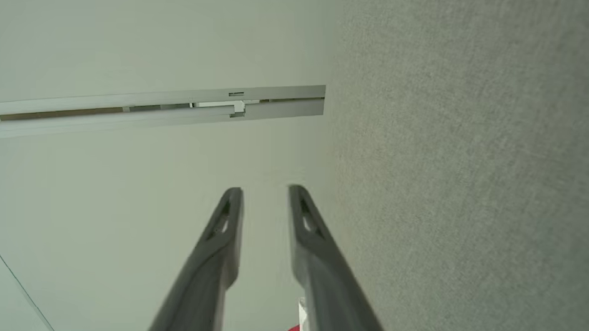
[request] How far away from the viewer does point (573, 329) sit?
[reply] 12.8 centimeters.
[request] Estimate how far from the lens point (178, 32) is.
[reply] 61.8 centimeters.
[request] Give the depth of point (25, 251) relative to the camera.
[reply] 74.3 centimeters.
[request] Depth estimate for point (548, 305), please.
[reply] 13.7 centimeters.
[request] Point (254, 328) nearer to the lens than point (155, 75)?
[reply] No.
